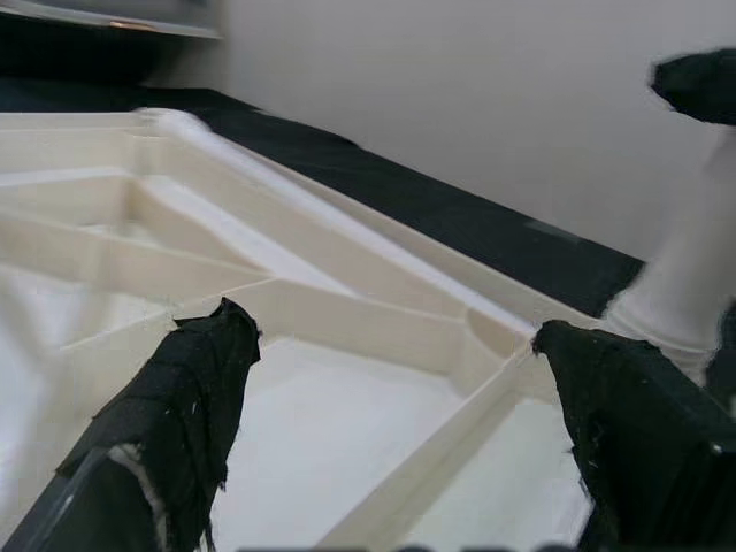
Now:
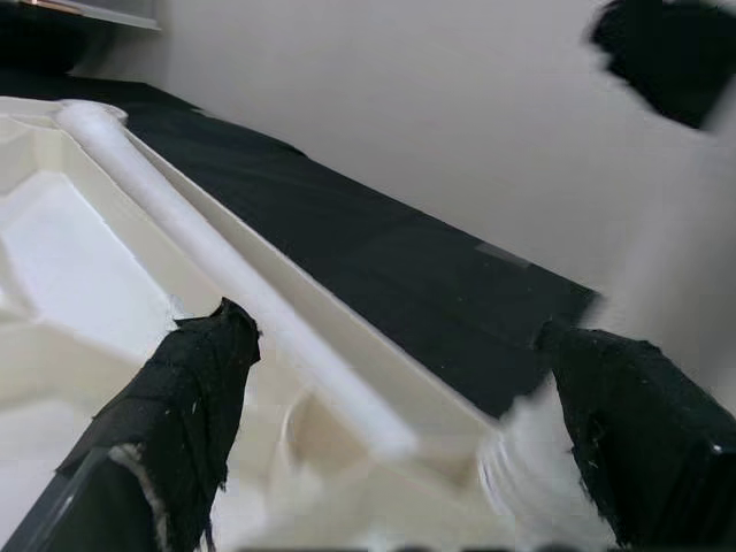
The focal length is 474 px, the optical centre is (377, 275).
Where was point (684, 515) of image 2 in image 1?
on the gripper
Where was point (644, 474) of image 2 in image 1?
on the gripper
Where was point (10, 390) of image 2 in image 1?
hidden
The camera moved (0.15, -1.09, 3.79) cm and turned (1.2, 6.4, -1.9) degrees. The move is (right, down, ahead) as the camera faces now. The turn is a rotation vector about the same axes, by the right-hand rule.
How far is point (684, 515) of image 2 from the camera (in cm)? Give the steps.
Match in image 1: it moves with the camera, so can't triangulate
Estimated depth ≈ 6.3 cm
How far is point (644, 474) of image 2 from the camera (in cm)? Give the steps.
Match in image 1: it moves with the camera, so can't triangulate
Estimated depth ≈ 7.0 cm
